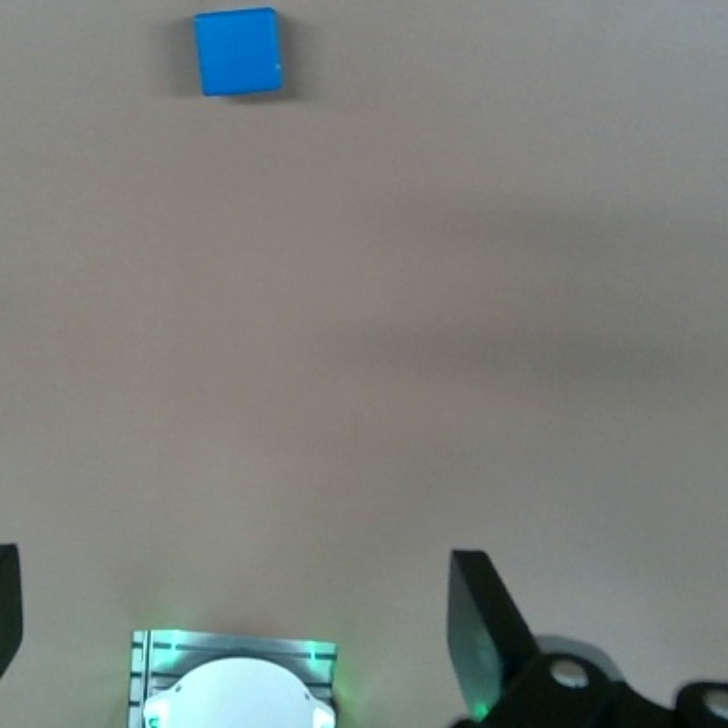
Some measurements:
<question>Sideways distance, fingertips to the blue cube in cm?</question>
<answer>1.9 cm to the left</answer>
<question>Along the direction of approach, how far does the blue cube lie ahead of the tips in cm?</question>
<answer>31.2 cm</answer>
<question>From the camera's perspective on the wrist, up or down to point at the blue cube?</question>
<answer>up</answer>
